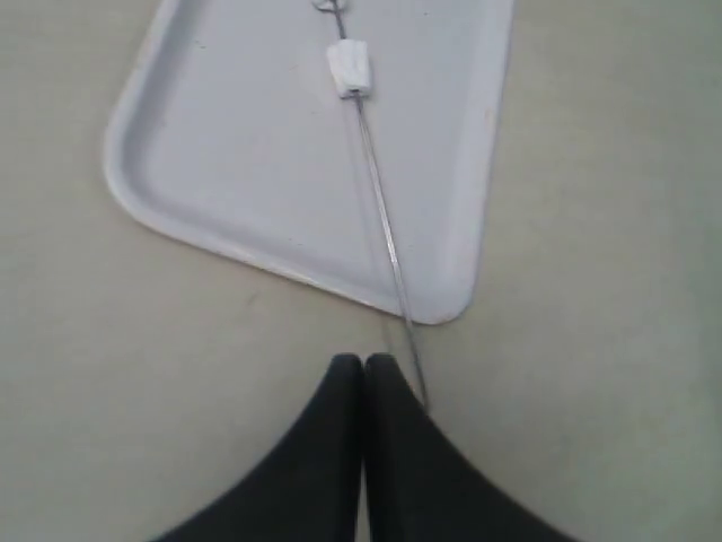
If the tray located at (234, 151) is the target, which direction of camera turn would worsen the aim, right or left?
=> Right.
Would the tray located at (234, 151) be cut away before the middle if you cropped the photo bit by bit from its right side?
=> No.
